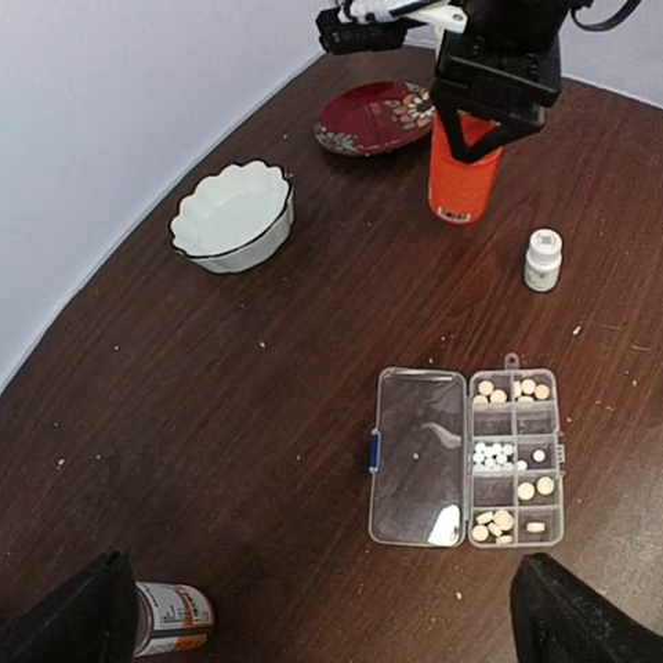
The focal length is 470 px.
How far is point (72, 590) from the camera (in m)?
0.071
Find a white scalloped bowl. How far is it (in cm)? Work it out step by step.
Position in the image: (229, 227)
Endpoints: (178, 251), (290, 189)
Apparent span = √((290 − 178)² + (251 − 189)²) = 128 px
Real span ≈ 13.2 cm
Distance from the camera = focal length × real span ÷ apparent span = 470 × 13.2 ÷ 128 = 48.5 cm
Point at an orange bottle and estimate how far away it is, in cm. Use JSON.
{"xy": [460, 187], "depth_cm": 33.6}
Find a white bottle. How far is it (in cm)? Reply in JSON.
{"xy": [546, 245], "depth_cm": 32.8}
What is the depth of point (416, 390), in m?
0.356
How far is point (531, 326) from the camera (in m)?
0.353
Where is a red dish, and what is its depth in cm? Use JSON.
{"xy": [377, 118], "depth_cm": 52.3}
